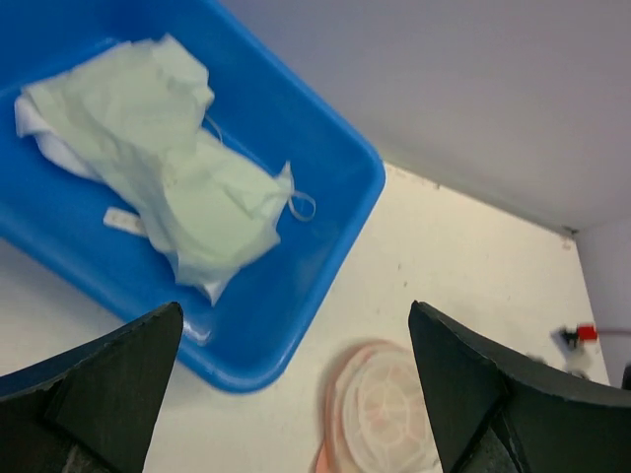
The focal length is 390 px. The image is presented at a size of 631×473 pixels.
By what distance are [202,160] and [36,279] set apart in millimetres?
190

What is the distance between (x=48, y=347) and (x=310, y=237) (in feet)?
0.90

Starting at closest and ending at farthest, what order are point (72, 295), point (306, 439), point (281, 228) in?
1. point (72, 295)
2. point (306, 439)
3. point (281, 228)

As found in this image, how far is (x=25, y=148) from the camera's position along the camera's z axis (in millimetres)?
376

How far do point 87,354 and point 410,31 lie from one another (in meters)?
0.51

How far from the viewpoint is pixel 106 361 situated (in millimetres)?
91

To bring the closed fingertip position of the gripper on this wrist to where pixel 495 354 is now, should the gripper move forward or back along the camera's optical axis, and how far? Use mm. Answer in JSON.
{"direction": "back", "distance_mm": 56}

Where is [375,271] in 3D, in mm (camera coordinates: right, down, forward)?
(77, 46, 556)

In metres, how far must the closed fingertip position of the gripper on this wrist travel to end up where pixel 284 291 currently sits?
0.25

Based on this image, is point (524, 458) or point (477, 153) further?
point (477, 153)

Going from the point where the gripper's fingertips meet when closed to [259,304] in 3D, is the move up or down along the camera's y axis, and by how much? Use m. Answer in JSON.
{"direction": "down", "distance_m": 0.046}

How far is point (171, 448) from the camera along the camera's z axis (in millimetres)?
357

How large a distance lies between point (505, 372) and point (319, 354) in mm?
405

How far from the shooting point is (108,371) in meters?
0.09

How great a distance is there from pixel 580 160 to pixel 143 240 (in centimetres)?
73.1

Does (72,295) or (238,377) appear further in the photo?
(72,295)

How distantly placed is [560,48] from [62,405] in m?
0.61

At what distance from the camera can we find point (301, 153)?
480mm

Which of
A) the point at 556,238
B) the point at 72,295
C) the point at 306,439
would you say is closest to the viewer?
the point at 72,295

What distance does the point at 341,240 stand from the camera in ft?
1.25

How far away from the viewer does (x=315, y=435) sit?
1.410 ft

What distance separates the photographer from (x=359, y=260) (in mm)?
549

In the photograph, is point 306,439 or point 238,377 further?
point 306,439

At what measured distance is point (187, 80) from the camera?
16.67 inches

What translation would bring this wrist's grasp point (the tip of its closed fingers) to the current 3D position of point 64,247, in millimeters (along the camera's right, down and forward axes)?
(-167, -19, 110)

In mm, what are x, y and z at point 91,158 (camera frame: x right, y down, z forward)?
(-224, -79, 370)

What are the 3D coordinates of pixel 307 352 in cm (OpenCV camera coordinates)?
(-1.8, 13.5, 46.0)
